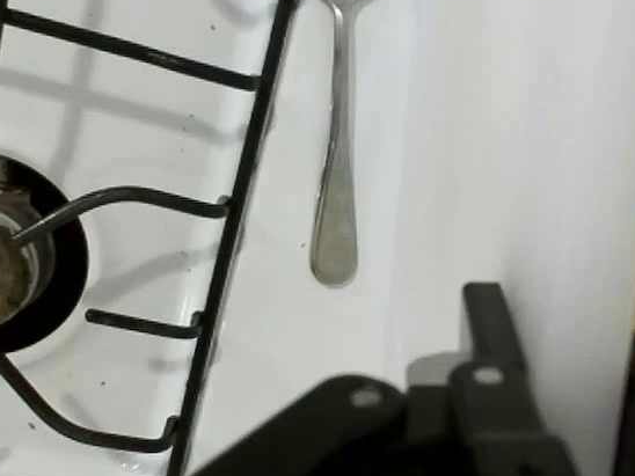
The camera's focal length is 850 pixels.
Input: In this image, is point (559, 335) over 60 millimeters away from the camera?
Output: yes
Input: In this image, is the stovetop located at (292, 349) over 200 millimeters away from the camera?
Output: yes
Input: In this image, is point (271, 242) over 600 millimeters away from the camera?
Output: no
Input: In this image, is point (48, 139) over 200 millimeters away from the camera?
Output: yes
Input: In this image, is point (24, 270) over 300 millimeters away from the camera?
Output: yes
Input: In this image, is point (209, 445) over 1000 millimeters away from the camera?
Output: no
